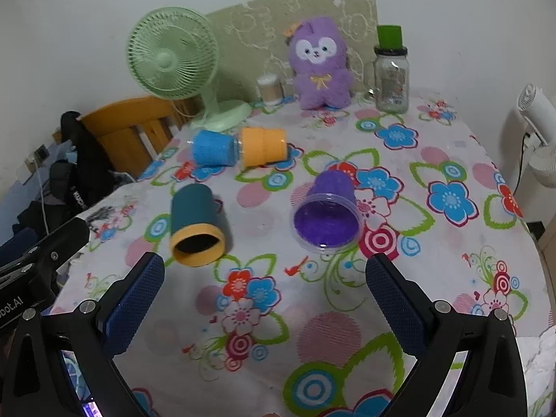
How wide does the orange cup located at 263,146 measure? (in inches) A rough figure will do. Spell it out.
three inches
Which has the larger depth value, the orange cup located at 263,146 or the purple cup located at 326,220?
the orange cup
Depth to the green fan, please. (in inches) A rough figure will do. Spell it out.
sixteen inches
